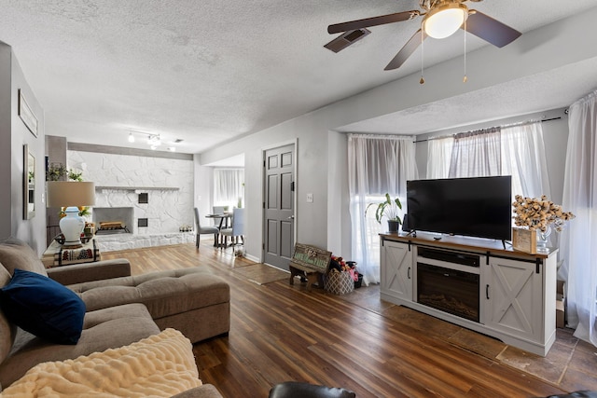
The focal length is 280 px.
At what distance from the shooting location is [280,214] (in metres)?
4.83

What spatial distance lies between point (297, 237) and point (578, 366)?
3.22 metres

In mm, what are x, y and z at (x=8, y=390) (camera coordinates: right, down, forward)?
(-1048, 692, 998)

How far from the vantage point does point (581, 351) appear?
226cm

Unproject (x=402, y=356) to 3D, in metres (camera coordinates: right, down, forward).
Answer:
(0.83, 1.25, 2.19)

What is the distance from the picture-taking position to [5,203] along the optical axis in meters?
2.27

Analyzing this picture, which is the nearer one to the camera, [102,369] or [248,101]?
[102,369]

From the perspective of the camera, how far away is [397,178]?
4117 millimetres

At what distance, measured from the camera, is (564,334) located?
8.37 feet

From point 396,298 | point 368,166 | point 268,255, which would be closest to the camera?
point 396,298

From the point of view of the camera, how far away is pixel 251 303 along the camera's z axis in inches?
129

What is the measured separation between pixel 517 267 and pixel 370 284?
76.1 inches

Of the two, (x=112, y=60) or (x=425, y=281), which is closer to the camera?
(x=112, y=60)

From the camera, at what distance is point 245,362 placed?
2119 millimetres

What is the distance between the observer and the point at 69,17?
1.93 metres

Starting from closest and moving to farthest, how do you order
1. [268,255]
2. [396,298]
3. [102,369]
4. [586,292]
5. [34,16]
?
[102,369], [34,16], [586,292], [396,298], [268,255]

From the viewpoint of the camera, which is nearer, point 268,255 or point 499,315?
point 499,315

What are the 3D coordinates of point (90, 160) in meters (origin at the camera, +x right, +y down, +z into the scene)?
(-4.92, -0.91, 6.54)

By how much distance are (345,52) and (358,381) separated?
2.59 metres

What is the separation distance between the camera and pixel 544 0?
1.77 m

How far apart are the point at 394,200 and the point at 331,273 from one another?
1.41m

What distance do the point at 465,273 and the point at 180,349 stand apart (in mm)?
2572

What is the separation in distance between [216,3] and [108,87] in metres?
2.14
